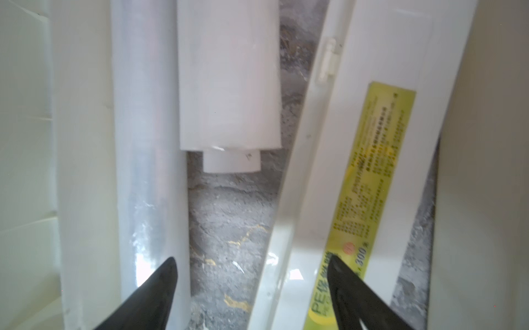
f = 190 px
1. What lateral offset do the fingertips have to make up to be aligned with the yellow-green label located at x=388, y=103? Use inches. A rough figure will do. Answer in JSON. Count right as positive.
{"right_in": 3}
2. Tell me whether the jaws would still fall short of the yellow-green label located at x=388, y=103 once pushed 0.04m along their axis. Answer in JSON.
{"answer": true}
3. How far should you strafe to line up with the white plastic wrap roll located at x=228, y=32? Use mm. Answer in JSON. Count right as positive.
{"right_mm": -16}
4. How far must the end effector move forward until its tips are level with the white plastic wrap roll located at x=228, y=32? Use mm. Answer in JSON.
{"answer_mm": 69}
